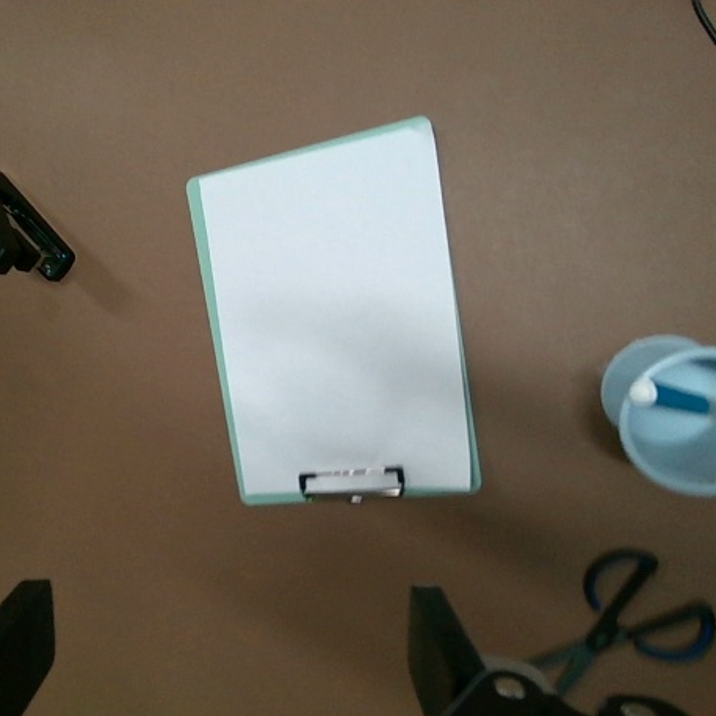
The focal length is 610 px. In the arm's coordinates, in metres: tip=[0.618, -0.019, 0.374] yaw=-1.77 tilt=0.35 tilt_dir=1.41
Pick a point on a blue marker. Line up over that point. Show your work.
Blue marker: pixel (677, 398)
Where the gripper would land: (412, 393)
Error right in the image ≈ 0.191 m
Error up in the image ≈ 0.006 m
Image right, in the arm's axes = (cos(yaw), sin(yaw)) = (cos(-1.77), sin(-1.77)) = (-0.198, -0.980)
Image up, in the arm's axes = (-sin(yaw), cos(yaw)) = (0.980, -0.198)
Move = error right × image right + error up × image up = 0.191 × (-0.198, -0.980) + 0.006 × (0.980, -0.198) = (-0.032, -0.188) m
Target = tip + move = (0.618, -0.019) + (-0.032, -0.188) = (0.586, -0.207) m
Distance to move = √((-0.032)² + (-0.188)²) = 0.191 m
Lined up before the move (within 0.02 m)? 0.191 ≥ 0.02, so no
